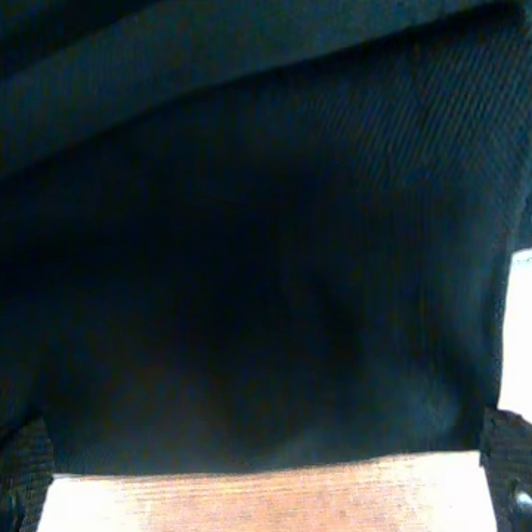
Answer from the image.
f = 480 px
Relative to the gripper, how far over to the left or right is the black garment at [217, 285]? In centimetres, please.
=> left 0.7
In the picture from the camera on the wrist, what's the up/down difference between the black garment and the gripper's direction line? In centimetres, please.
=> up 2.4
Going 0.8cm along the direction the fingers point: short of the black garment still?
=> yes
